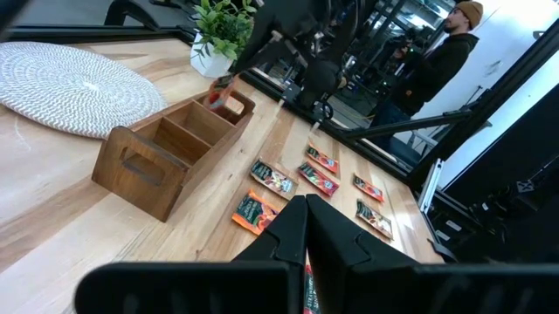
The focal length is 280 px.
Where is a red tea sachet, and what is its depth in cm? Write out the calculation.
Pixel: (327, 186)
Edge pixels: (300, 165), (334, 191)
Apparent span = √((334 - 300)² + (191 - 165)²) = 43 px
Actual span ≈ 7.5 cm
Depth = focal length × actual span / apparent span = 280 × 7.5 / 43 = 48.8 cm
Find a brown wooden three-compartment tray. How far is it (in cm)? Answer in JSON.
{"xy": [160, 155], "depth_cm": 23.9}
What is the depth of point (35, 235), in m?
0.199
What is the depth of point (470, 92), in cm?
332.6
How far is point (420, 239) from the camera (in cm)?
55.6
